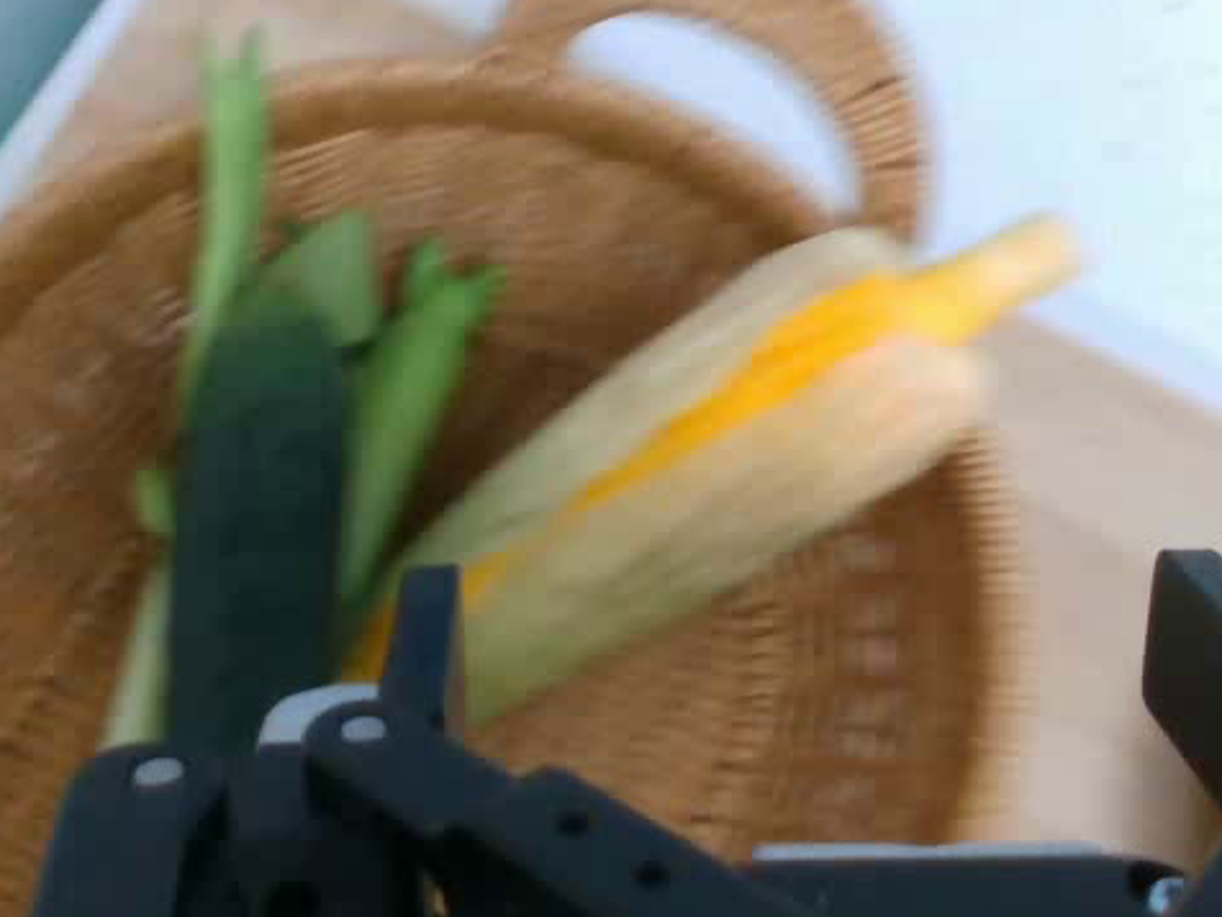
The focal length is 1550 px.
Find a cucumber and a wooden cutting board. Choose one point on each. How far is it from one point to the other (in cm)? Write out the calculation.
Cucumber: pixel (270, 417), depth ≈ 34.1 cm
Wooden cutting board: pixel (1125, 473), depth ≈ 41.6 cm
Gap in the image plane ≈ 21.5 cm
Depth gap = 41.6 - 34.1 = 7.5 cm
Total distance = √(gap in the image plane² + depth gap²) = √(21.5² + 7.5²) = 22.8 cm
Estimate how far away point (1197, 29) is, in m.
0.451
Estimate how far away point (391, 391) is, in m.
0.387
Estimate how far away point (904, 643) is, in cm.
36.9
